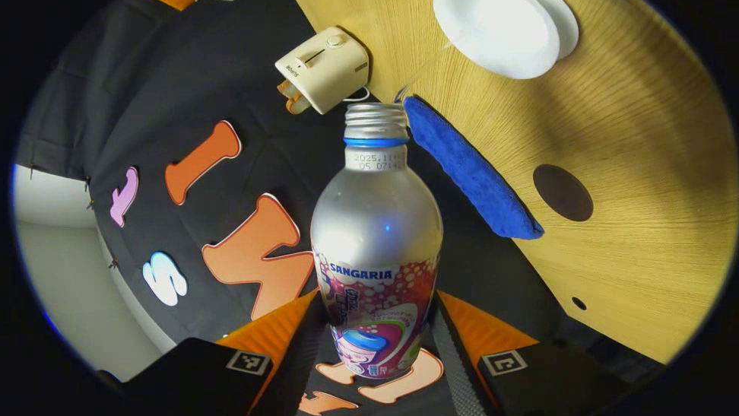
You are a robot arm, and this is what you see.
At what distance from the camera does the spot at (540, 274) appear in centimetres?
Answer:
Roughly 50.5 cm.
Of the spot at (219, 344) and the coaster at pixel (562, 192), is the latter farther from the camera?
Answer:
Yes.
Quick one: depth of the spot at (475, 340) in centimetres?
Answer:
Roughly 8.8 cm.
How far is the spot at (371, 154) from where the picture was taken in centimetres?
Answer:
About 9.5 cm.
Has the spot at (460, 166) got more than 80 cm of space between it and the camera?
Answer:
No.
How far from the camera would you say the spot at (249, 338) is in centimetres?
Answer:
The depth is 9.0 cm.
